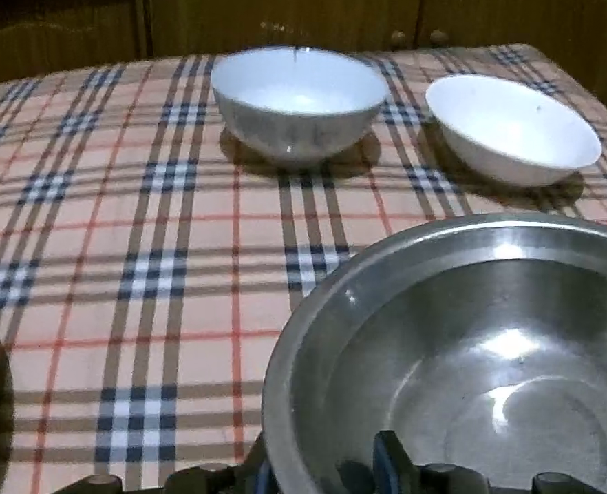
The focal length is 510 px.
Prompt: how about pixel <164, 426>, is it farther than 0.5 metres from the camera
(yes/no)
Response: No.

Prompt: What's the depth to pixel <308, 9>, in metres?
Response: 0.670 metres.

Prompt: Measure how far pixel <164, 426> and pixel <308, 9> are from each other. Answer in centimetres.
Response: 61.5 centimetres.

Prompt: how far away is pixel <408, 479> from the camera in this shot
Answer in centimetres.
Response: 10.3 centimetres.

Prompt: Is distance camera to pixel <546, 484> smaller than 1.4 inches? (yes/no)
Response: No.

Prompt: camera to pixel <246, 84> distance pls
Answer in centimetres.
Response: 39.9 centimetres.

